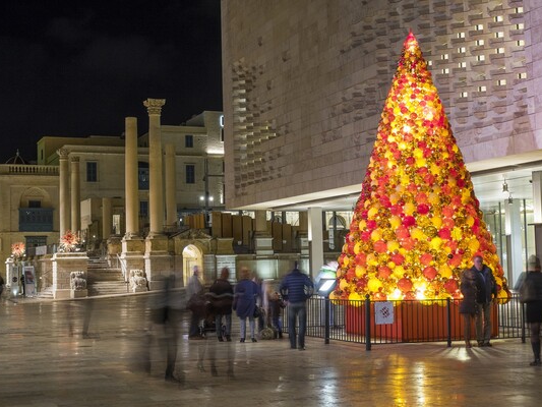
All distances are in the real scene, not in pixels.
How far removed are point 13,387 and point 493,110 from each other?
1876 centimetres

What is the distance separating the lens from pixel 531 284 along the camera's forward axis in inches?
560

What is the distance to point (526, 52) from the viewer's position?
84.5ft

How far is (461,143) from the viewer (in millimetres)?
28193

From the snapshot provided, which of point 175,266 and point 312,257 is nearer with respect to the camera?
point 312,257

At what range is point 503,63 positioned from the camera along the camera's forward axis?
26611mm

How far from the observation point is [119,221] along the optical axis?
70.7 m

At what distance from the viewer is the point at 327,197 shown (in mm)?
39396

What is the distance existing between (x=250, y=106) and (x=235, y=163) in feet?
10.7

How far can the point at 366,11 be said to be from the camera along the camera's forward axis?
3292cm

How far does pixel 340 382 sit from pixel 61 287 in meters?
35.4

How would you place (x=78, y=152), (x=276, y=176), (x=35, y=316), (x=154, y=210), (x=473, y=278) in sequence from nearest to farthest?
(x=473, y=278) < (x=35, y=316) < (x=276, y=176) < (x=154, y=210) < (x=78, y=152)

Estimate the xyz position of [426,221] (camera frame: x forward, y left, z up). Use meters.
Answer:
(18.31, -3.30, -0.38)

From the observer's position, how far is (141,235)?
54722 mm

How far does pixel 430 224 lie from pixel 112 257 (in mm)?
39824

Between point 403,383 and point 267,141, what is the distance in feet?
96.1

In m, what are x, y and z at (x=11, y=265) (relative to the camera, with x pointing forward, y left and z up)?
(57.51, 17.25, -4.09)

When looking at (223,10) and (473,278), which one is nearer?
(473,278)

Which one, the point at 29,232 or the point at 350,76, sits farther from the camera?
the point at 29,232

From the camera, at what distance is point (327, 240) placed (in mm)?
65295

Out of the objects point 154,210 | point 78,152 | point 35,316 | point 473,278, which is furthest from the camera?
point 78,152

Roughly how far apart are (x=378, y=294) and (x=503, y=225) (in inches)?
1129

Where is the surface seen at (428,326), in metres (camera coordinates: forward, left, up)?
(17.86, -3.26, -2.54)
